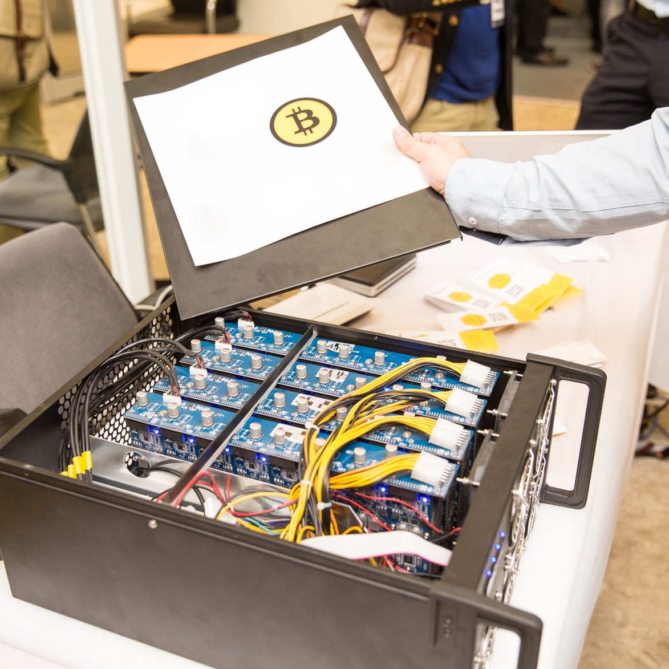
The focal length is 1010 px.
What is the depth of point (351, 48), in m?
1.57
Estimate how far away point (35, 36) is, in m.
3.03
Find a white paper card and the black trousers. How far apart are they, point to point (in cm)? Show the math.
White paper card: at (270, 170), depth ~ 147.0 cm
Black trousers: at (648, 89), depth ~ 257.2 cm
Gap in the image plane ~ 97.7 cm
Depth gap = 257.2 - 147.0 = 110.2 cm
Straight-line distance = sqrt(gap in the image plane**2 + depth gap**2) = sqrt(97.7**2 + 110.2**2) = 147.3 cm
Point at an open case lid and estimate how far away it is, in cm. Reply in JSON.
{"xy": [303, 246], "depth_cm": 142.5}
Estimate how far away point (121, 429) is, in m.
1.42
